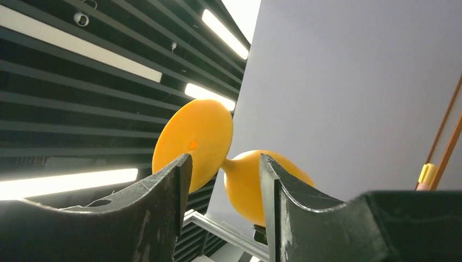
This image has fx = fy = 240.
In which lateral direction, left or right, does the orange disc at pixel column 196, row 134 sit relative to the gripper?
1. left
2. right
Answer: 1
